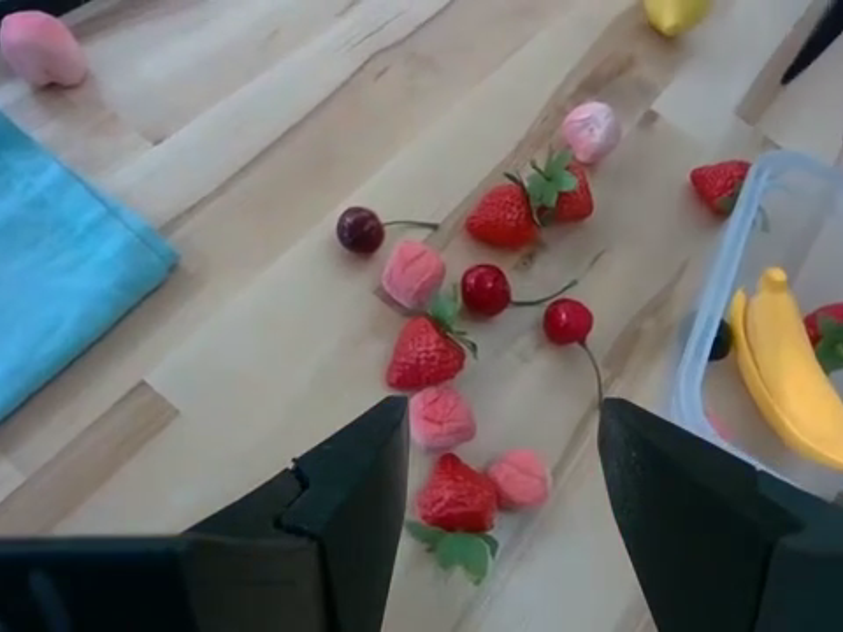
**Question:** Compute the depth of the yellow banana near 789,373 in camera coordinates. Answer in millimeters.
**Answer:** Somewhere near 264 millimeters.

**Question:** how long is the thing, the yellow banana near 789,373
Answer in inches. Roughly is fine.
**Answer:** That's around 3 inches.

